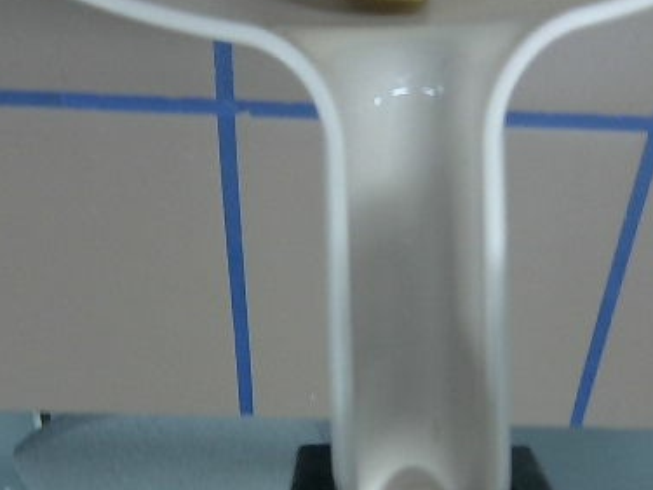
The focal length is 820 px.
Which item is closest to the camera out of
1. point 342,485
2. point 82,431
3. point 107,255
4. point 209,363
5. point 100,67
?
point 342,485

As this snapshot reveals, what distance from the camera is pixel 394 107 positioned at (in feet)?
0.510

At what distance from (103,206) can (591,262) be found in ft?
0.970

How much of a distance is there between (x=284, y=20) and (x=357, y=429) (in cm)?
8.5

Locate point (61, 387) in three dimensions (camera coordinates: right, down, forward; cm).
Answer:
(-18.2, 9.9, 56.4)

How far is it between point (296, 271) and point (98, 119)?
0.145 m

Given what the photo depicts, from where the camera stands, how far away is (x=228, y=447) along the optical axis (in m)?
1.188

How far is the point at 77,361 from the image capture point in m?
0.551

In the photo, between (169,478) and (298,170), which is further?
(169,478)

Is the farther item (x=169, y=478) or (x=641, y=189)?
(x=169, y=478)

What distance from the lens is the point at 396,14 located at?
0.178 metres

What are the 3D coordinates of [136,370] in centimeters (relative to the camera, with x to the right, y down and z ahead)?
(-12.9, 8.5, 55.5)

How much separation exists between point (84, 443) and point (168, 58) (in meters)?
0.893

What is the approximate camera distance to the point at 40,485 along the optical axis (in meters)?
1.242

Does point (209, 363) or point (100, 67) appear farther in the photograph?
point (209, 363)

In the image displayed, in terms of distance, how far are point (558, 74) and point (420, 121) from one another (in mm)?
304

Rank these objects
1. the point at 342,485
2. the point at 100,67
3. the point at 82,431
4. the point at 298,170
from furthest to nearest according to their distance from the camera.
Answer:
the point at 82,431
the point at 298,170
the point at 100,67
the point at 342,485

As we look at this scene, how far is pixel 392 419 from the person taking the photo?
0.155m

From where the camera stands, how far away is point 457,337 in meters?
0.153

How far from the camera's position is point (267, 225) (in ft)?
1.604

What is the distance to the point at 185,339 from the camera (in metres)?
0.538

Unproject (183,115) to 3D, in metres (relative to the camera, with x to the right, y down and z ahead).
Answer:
(-0.077, -0.070, 0.452)

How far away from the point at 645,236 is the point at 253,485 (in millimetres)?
897
